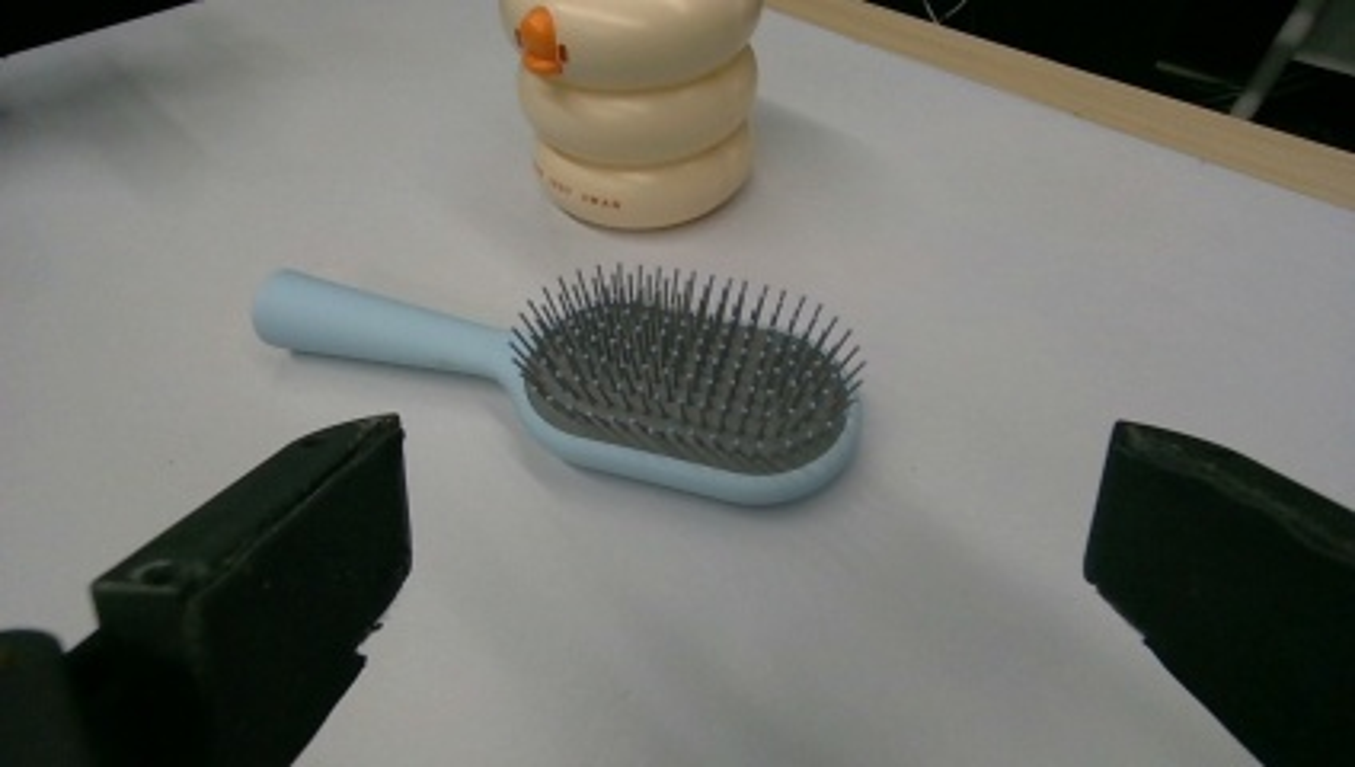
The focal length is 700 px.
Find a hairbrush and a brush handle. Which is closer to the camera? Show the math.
Hairbrush: at (679, 375), depth ≈ 22.4 cm
Brush handle: at (321, 317), depth ≈ 26.0 cm
Compare the depths: 22.4 < 26.0
Closer: hairbrush
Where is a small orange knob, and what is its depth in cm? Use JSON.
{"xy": [544, 52], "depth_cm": 25.0}
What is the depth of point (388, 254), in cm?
31.2
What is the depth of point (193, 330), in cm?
28.6
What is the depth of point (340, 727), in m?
0.186
